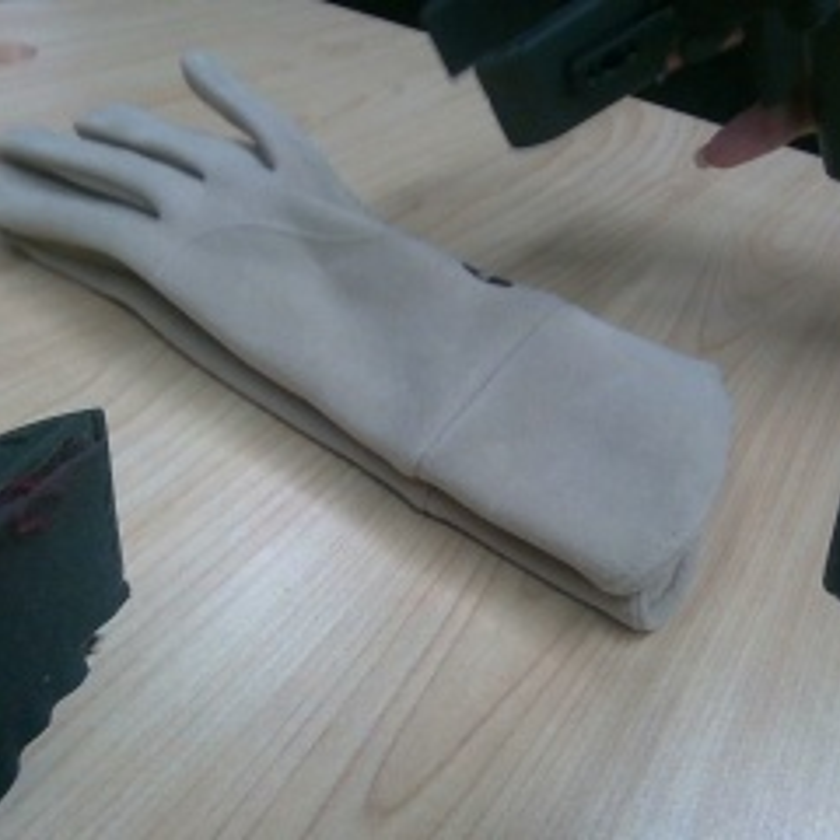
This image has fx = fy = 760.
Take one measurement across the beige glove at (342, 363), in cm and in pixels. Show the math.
Real span ~ 6.2 cm
Edges: (301, 430), (417, 242)
Span in pixels = sqrt((417 - 301)**2 + (430 - 242)**2) = 221 px
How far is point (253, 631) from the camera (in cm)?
15.4
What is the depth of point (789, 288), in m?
0.295
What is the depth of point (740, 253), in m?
0.315
